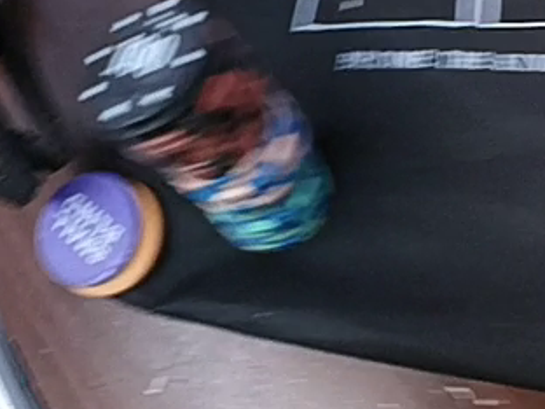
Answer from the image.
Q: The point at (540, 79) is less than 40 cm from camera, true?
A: yes
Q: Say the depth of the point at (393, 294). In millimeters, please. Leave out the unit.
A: 187
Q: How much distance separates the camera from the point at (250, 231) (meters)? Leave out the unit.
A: 0.198
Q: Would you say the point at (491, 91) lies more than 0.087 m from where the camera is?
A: yes
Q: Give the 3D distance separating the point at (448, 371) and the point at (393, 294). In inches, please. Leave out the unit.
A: 1.2
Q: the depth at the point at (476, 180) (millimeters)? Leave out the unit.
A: 188
